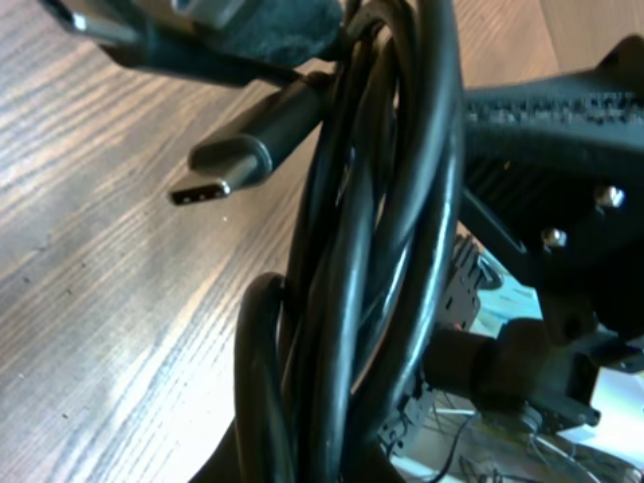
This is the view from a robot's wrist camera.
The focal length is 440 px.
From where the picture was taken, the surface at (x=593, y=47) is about 26.5in away.
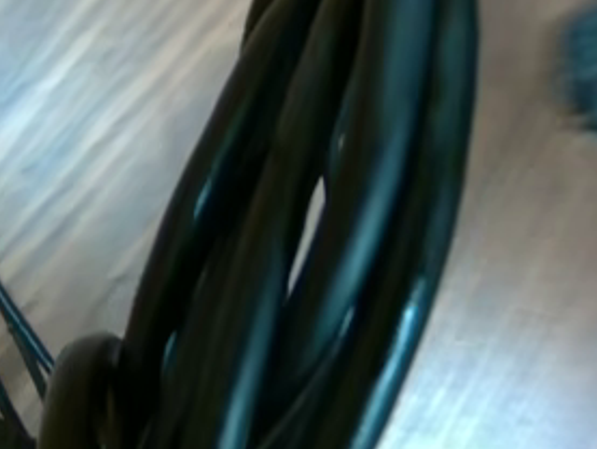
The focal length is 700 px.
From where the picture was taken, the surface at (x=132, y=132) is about 10.2in away.
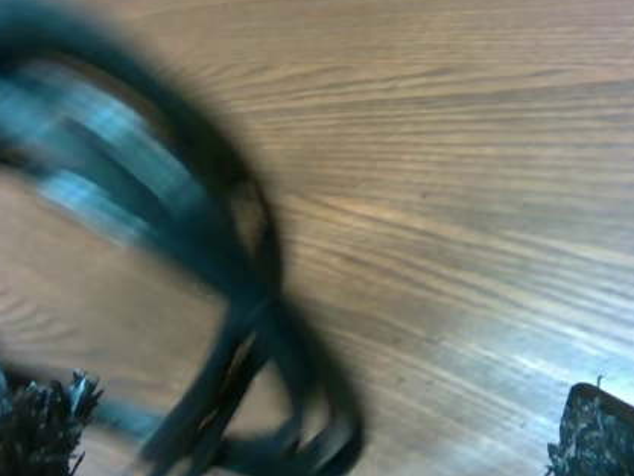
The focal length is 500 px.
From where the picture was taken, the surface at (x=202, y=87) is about 19.3in away.
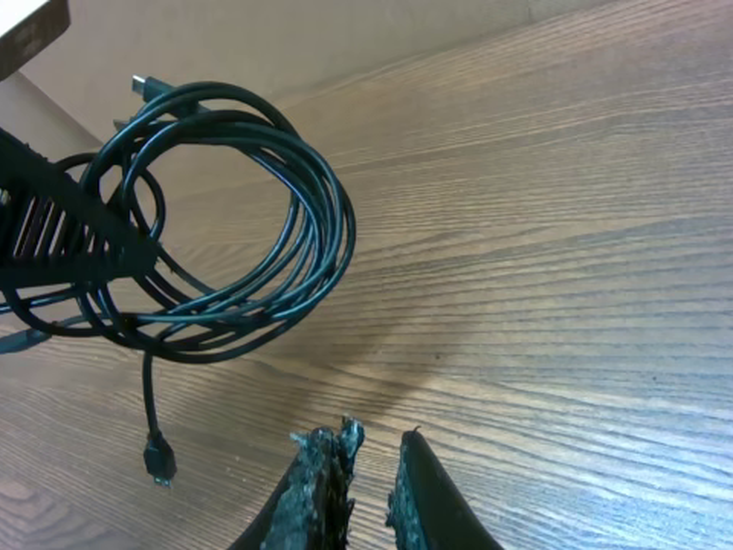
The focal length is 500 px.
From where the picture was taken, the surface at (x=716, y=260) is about 11.1in away.
